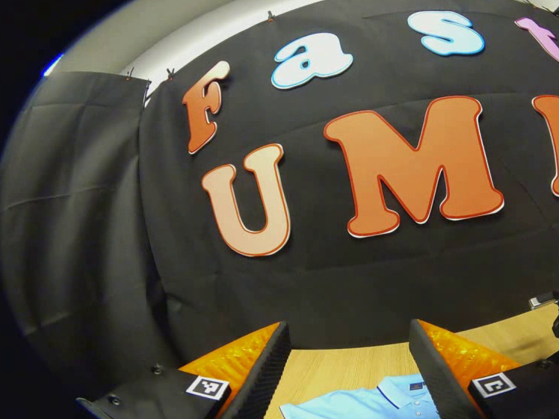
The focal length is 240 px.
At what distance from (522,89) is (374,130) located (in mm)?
456

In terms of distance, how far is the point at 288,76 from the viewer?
0.614 meters

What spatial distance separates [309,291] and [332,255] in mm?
141

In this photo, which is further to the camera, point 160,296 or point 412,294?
point 160,296

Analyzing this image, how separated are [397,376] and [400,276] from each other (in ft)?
0.934

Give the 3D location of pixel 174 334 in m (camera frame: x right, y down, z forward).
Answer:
(-0.452, 0.516, 0.754)

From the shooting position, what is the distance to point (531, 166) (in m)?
0.312

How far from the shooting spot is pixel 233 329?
76.1 centimetres

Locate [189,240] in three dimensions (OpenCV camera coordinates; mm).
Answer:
(-326, 113, 806)

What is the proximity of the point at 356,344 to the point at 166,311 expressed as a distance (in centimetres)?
69.3

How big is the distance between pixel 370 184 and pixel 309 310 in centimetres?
42.7

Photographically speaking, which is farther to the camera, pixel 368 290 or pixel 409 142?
pixel 368 290

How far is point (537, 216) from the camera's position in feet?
1.014

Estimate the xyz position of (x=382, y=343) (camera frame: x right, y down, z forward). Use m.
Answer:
(0.264, 0.429, 0.526)

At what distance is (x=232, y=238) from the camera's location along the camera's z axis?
0.723m

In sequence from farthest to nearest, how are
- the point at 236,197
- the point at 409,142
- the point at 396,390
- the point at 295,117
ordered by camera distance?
the point at 236,197, the point at 295,117, the point at 409,142, the point at 396,390

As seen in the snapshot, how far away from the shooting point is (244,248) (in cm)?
70.2

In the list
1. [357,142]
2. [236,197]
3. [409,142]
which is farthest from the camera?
[236,197]

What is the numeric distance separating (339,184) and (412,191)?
0.173 meters

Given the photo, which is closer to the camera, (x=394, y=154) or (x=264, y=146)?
(x=394, y=154)

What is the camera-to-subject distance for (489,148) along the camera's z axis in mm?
369

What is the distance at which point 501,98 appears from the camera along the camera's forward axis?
13.12 inches

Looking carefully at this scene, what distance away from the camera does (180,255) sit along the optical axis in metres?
0.800
